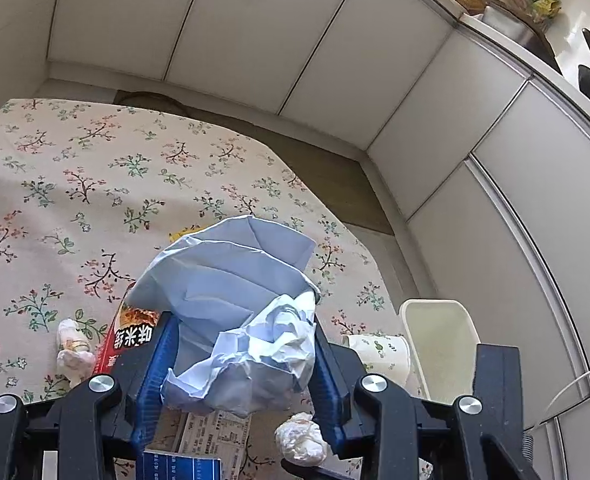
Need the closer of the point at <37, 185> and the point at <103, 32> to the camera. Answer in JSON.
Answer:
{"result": "point at <37, 185>"}
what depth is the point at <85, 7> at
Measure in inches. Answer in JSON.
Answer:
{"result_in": 24.4}
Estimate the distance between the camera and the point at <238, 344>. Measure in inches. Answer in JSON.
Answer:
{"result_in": 3.9}
